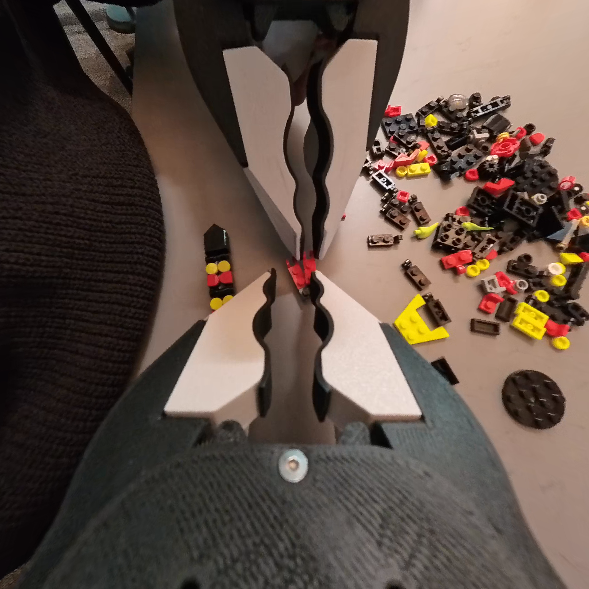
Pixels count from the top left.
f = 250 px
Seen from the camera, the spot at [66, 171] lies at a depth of 145 mm.
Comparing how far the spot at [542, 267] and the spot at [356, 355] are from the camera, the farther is the spot at [542, 267].
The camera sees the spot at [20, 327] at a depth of 125 mm.
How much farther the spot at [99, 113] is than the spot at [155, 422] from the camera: 119 mm.
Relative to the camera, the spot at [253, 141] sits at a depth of 112 mm.
